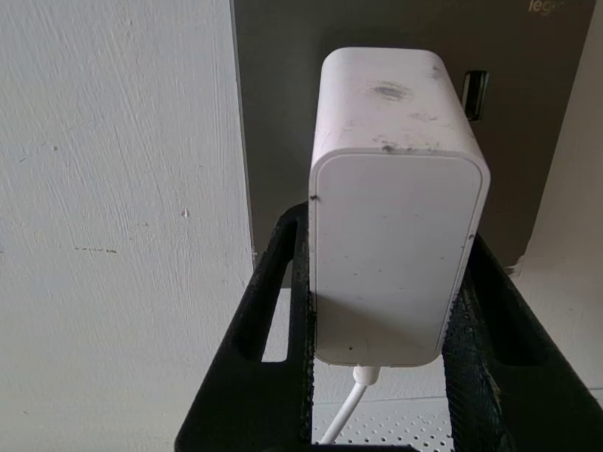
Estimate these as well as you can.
- Toward the dark grey wall socket in the image: is the white adapter moved up or down?
- Up
- Answer right or left: where is the white adapter relative to the dark grey wall socket in the photo?
- Left
- If the gripper fingers can only open to 2 cm, is the white adapter too wide to fit between them?
- Yes
